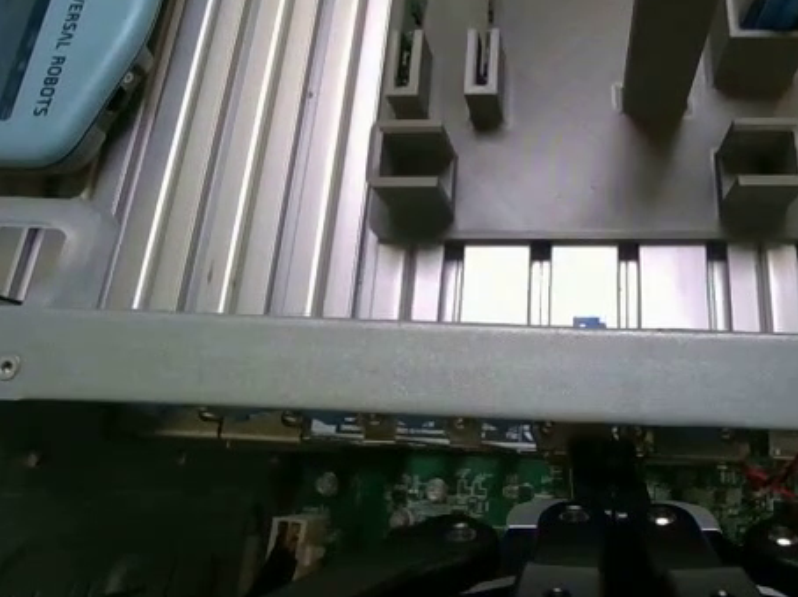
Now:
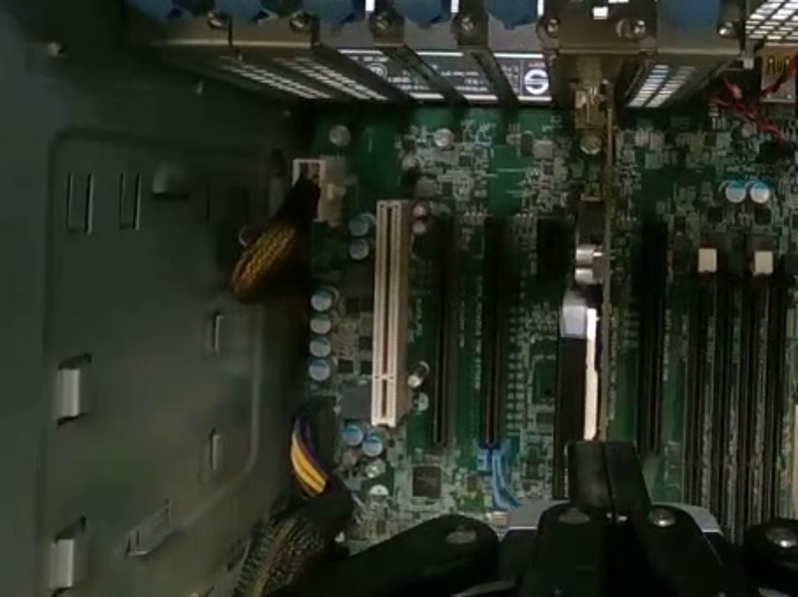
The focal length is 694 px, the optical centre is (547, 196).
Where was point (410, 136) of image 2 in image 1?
[401, 486]
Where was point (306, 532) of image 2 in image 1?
out of view
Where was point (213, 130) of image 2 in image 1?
[190, 501]
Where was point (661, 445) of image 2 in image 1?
out of view
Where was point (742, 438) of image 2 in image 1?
out of view
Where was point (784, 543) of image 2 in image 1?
on the gripper
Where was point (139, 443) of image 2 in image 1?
out of view
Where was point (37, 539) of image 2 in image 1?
out of view
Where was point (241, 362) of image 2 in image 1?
out of view
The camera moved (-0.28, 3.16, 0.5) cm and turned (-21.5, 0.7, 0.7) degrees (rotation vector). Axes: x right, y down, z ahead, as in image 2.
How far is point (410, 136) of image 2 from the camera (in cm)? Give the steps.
Match in image 1: (401, 486)
Lens distortion: small
Without the rotation = (401, 486) rotated by (21.5, -0.7, -0.7) degrees = (406, 212)
Parallax in y = 212 - 136 = 76 px
Pixels from centre = 212 - 196 = 16 px
Depth = (focal length × move down - pixels from centre × move ahead) / parallax = (694 × 3.16 - 16 × 0.5) / 76 = (2193.04 - 8) / 76 = 2185.04 / 76 = 28.8 cm
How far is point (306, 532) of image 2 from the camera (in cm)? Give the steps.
Match in image 1: out of view, so can't triangulate
Depth ≈ 20.6 cm
